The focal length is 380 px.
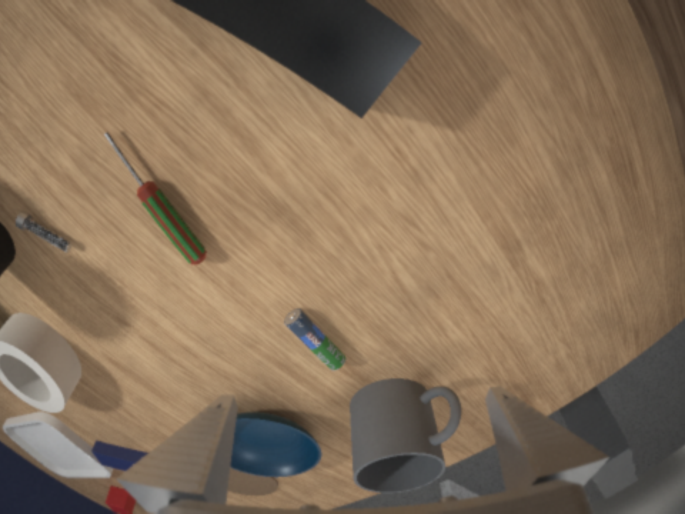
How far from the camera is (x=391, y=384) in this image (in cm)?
34.9

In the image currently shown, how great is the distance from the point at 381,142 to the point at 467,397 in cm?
29.1

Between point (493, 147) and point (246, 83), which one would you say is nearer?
point (246, 83)

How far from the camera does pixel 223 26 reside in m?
0.160

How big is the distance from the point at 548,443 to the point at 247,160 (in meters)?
0.231

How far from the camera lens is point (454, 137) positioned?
0.238 m

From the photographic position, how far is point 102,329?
319 millimetres

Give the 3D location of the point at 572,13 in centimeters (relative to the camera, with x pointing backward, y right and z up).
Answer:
(-18.8, 15.9, 16.8)

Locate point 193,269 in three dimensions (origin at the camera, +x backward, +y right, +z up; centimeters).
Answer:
(-28.6, -11.9, -1.0)

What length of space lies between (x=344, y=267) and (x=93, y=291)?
23.3 centimetres

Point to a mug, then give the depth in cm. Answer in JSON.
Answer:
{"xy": [398, 430], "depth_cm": 30.3}

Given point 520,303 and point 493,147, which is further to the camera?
point 520,303

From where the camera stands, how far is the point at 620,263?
0.968ft

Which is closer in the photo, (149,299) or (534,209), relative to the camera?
(534,209)

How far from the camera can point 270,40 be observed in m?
0.166

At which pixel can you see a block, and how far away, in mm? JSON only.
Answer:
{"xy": [320, 42], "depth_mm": 167}

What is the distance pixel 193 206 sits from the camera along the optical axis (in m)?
0.259

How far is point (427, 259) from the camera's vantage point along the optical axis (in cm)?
28.7

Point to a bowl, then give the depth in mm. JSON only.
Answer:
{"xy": [273, 446], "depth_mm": 413}

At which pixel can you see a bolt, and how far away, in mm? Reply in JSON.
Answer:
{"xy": [42, 230], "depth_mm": 252}

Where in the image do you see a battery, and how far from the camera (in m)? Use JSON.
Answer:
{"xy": [314, 339], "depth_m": 0.303}

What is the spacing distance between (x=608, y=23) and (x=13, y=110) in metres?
0.460

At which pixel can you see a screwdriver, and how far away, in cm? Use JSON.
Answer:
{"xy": [166, 214], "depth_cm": 24.6}
